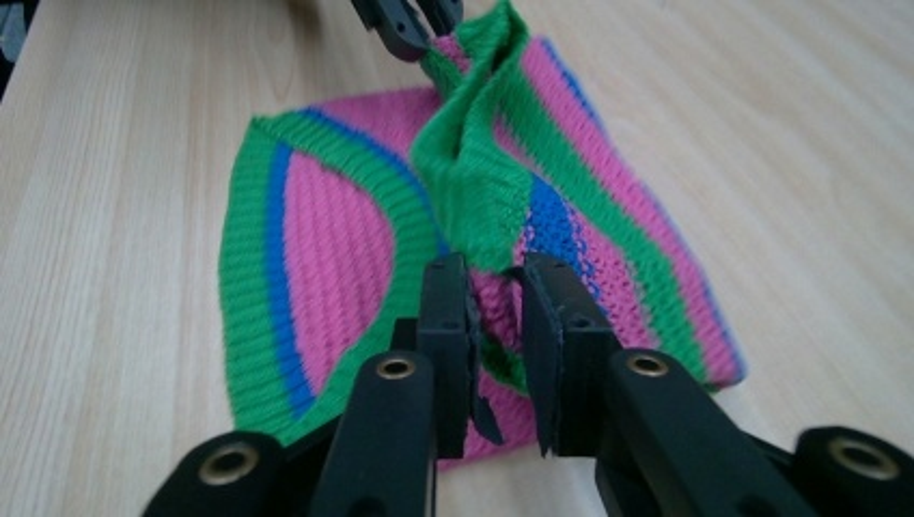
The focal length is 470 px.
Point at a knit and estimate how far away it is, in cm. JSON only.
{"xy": [471, 166], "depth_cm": 14.0}
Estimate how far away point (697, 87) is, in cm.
24.2
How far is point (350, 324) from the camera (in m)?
0.161
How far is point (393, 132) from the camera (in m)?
0.208
